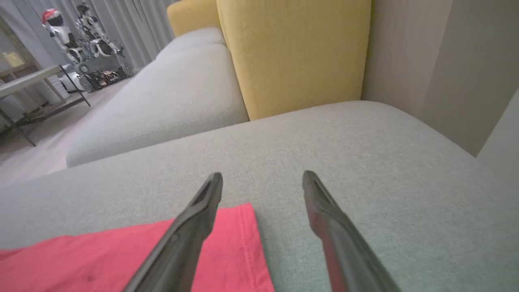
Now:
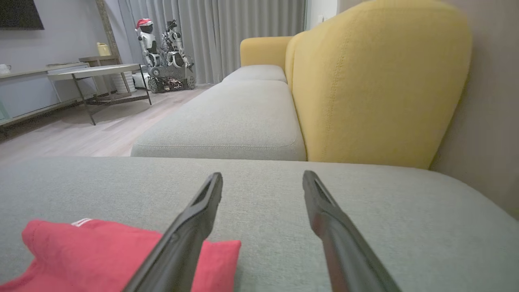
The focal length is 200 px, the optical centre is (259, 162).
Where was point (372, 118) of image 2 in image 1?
[290, 62]
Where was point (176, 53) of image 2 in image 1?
[100, 41]
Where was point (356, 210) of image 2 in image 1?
[273, 159]
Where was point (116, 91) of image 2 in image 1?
[48, 103]
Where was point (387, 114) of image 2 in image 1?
[303, 54]
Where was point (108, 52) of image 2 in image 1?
[20, 61]
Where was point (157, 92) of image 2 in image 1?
[93, 91]
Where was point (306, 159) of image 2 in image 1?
[248, 119]
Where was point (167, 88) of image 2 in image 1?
[103, 83]
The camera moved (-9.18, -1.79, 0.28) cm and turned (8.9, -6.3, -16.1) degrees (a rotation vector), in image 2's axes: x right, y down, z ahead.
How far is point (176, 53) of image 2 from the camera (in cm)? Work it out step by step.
Match in image 1: (100, 41)
Lens distortion: too large to triangulate
Estimated depth ≈ 306.8 cm
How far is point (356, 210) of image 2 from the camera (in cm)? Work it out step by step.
Match in image 1: (273, 159)
Lens distortion: small
Without the rotation = (273, 159) rotated by (-8.9, 6.3, 16.1) degrees = (291, 197)
Shift in x = 291 - 356 = -65 px
Pixels from centre = 291 - 259 = 32 px
Depth = (focal length * move right - pixels from centre * move ahead) / shift = (200 * (-9.18) - 32 * 0.28) / (-65) = (-1836 - 8.96) / (-65) = -1844.96 / (-65) = 28.4 cm
